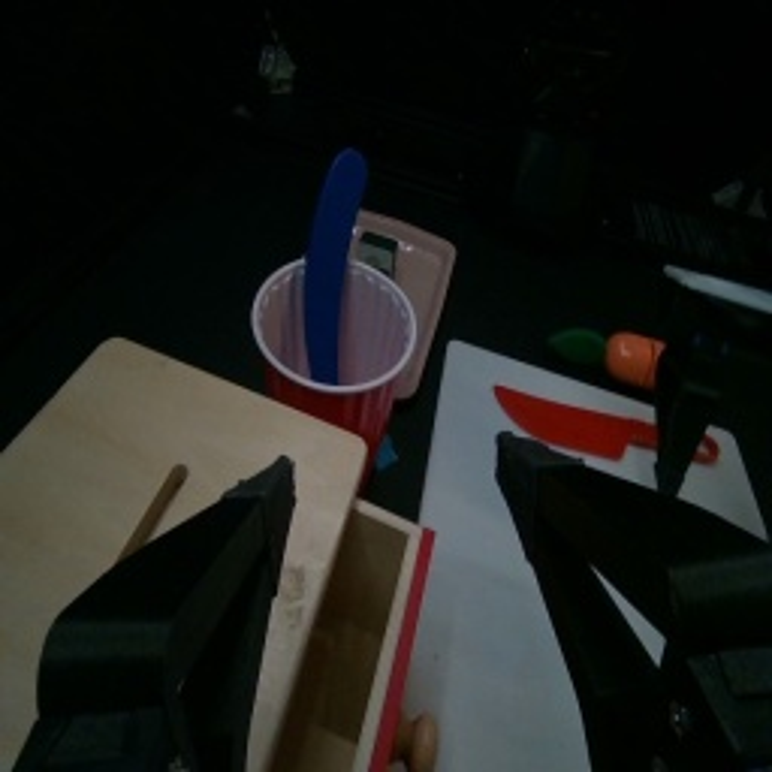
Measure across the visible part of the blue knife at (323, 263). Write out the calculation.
Physical size ≈ 2.4 cm
Edges: (305, 261), (343, 267)
Size in pixels = √((343 - 305)² + (267 - 261)²) = 38 px
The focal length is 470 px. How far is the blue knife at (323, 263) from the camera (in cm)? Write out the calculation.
Depth = focal length × physical size / size in pixels = 470 × 2.4 / 38 = 29.7 cm
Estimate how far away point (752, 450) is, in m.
0.399
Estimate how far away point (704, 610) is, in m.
0.071
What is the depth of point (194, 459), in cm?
20.5
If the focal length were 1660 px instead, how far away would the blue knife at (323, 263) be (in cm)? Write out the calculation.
Depth = focal length × physical size / size in pixels = 1660 × 2.4 / 38 = 104.8 cm
